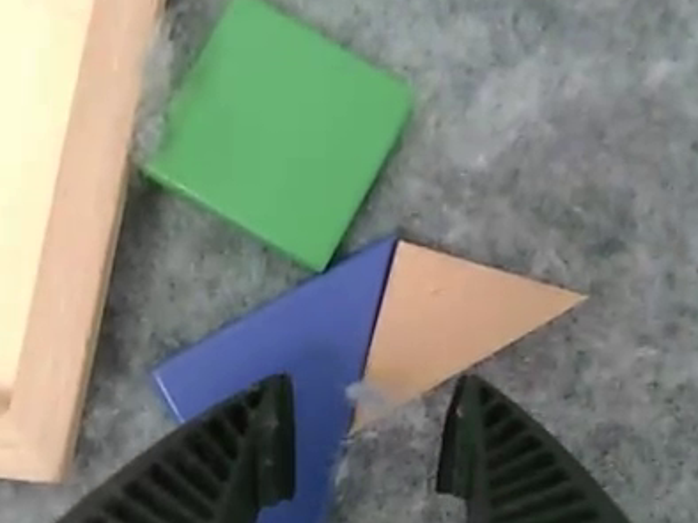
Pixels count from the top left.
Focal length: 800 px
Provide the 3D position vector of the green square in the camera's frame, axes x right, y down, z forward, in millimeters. (-11, -26, 137)
